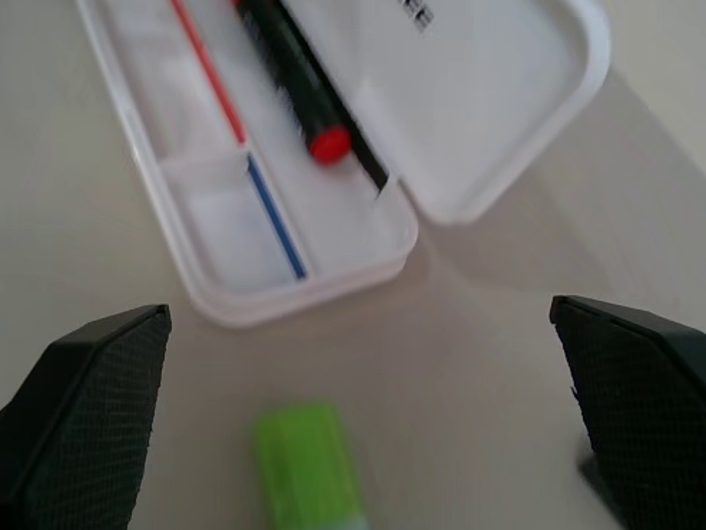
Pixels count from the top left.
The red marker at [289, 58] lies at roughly 0.242 m from the camera.
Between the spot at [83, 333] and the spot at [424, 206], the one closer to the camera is the spot at [83, 333].
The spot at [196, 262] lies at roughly 0.194 m from the camera.
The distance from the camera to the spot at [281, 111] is 0.246 m.
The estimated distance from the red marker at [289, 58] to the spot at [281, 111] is 0.022 m.
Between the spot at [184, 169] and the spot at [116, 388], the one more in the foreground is the spot at [116, 388].
